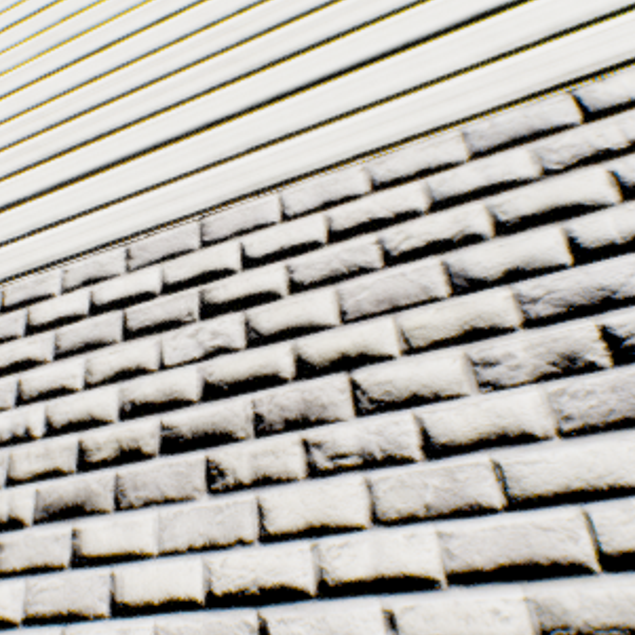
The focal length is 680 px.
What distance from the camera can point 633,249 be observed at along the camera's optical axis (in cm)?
151

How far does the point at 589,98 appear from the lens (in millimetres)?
1693

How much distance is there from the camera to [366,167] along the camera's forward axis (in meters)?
1.84

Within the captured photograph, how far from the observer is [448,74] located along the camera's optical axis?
187 cm

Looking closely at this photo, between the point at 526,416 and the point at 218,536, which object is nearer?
the point at 526,416

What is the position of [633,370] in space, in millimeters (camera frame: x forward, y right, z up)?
(1411, 583, -92)

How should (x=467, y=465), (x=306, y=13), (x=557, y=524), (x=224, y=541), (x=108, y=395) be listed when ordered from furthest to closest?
1. (x=306, y=13)
2. (x=108, y=395)
3. (x=224, y=541)
4. (x=467, y=465)
5. (x=557, y=524)

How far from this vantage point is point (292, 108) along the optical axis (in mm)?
2027

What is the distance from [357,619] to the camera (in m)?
1.38

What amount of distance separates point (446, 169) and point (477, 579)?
37.0 inches

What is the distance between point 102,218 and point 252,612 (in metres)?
1.29

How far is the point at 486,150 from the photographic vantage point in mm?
1729

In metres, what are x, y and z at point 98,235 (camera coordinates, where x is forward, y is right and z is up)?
(2.10, -0.72, 0.27)

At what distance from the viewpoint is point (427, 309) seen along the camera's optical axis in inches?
63.1

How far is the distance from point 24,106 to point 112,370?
4.66 feet

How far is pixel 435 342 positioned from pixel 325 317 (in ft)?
0.89

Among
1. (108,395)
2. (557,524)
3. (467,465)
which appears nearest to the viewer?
(557,524)

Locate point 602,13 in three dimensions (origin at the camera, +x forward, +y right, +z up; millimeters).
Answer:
(1783, 699, 771)

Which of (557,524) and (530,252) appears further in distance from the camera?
(530,252)

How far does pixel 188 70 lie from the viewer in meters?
2.29

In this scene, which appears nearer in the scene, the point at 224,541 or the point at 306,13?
the point at 224,541

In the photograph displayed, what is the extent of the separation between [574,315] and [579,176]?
34cm

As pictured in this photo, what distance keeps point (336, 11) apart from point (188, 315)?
1108 millimetres
